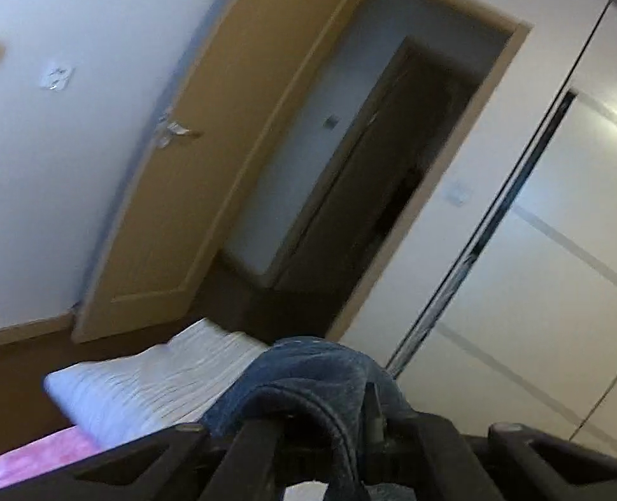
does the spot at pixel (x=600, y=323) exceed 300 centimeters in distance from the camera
Nope.
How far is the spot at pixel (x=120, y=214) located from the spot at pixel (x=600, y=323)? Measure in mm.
2034
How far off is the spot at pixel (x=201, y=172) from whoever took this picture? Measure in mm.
1999
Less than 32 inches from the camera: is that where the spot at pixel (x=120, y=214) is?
Nope.
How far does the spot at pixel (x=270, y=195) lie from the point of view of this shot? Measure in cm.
257.0
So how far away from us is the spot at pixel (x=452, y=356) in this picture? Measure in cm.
200.7
